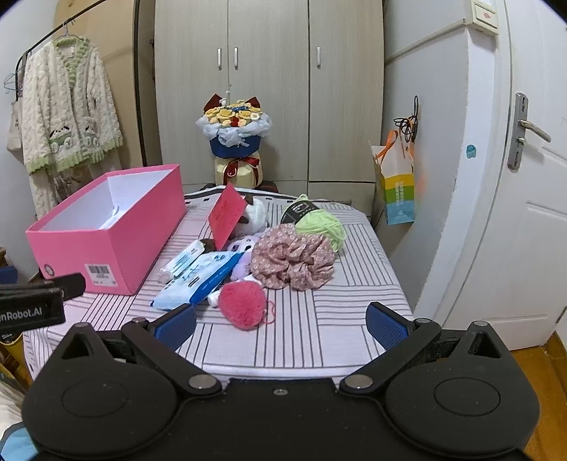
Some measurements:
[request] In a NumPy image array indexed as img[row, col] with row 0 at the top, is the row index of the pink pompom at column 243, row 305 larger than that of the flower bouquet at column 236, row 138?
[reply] yes
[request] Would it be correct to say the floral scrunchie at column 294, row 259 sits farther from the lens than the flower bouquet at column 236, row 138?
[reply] no
